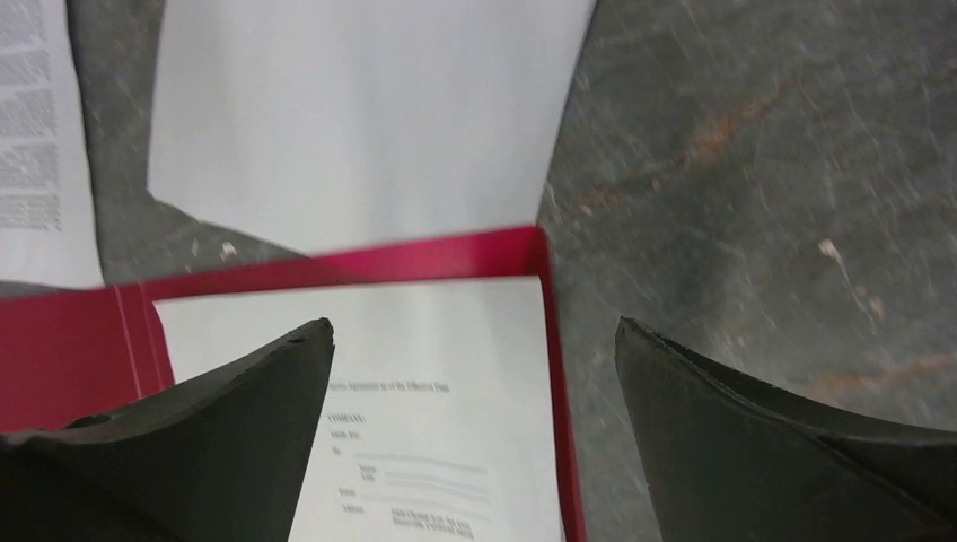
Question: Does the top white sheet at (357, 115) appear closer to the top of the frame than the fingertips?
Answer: yes

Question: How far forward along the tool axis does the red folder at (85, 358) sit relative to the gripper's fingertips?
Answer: about 6.7 cm

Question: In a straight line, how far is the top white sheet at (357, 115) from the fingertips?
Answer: about 12.4 cm

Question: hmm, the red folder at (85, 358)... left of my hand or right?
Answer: left

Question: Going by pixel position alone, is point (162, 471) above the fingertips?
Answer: no

